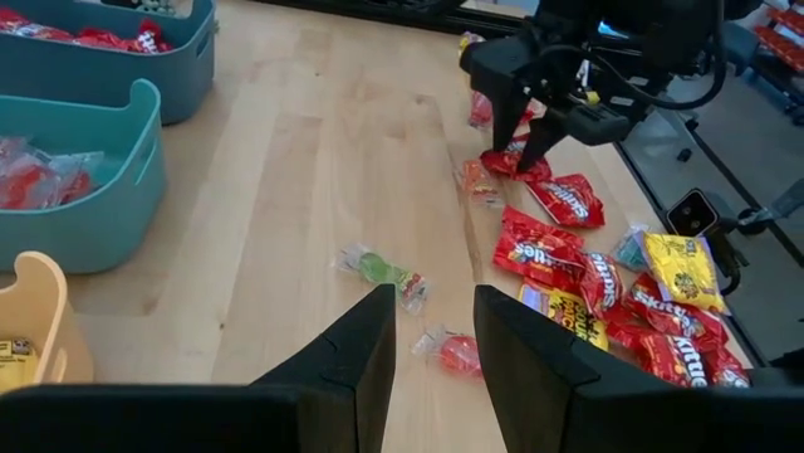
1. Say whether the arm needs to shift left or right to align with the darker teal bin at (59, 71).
left
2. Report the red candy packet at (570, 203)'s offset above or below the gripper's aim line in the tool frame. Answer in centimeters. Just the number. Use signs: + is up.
-5.9
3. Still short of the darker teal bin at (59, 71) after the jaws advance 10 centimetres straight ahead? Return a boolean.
true
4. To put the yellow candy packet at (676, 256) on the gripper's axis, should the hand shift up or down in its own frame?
down
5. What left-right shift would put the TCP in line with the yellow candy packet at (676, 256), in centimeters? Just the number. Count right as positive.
23.8
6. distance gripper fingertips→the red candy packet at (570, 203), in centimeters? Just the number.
34.1
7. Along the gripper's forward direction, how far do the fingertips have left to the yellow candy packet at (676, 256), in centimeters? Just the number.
24.5
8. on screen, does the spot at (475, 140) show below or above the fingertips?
above
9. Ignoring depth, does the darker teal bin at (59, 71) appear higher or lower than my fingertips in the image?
higher
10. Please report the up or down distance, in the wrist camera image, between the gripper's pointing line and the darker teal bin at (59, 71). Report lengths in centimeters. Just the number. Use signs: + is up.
6.5
